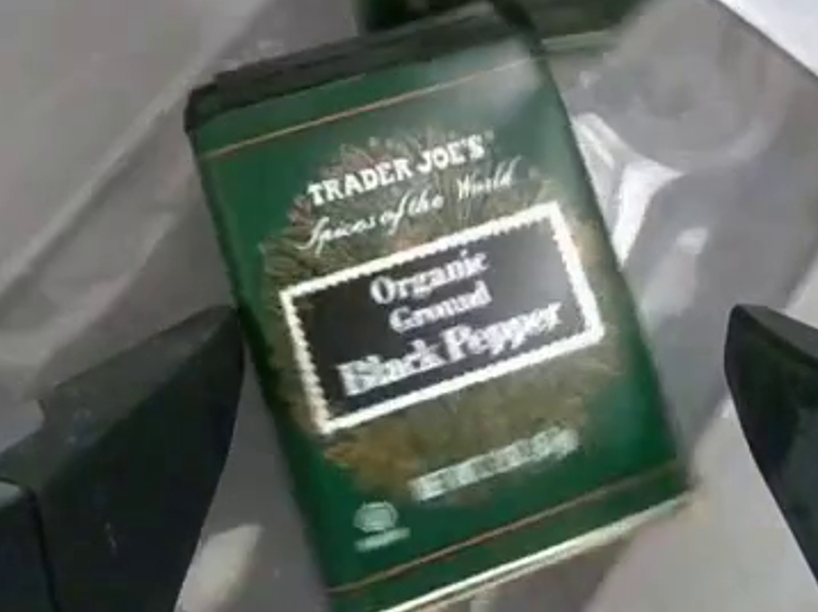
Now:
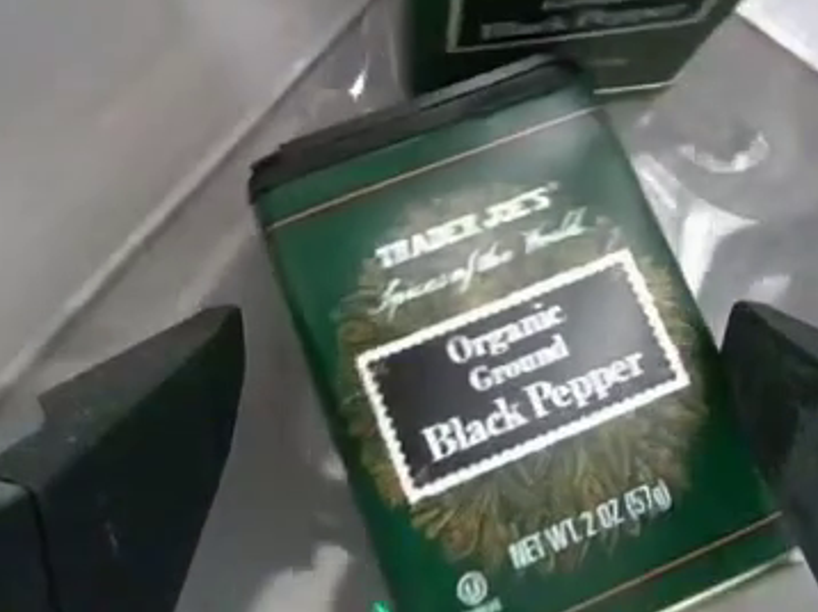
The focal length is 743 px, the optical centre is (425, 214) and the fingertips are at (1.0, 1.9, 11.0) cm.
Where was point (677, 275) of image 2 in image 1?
[602, 229]
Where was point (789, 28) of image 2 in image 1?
out of view
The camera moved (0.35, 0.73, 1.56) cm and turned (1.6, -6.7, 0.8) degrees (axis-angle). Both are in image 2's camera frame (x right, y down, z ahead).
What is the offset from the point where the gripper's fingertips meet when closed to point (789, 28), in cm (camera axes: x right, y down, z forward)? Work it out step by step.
Match in image 1: out of view, so can't triangulate
Depth by eye ≈ 13.2 cm
Right of the camera = (x - centre x) × depth / focal length = (789 - 425) × 13.2 / 743 = 6.5 cm
Down from the camera = (y - centre y) × depth / focal length = (28 - 214) × 13.2 / 743 = -3.3 cm
From the fingertips = (right, down, depth) - fingertips = (6.5, -3.3, 13.2) - (1.0, 1.9, 11.0) = (5.5, -5.2, 2.2) cm
If I closed now, would that point be between the fingertips? no
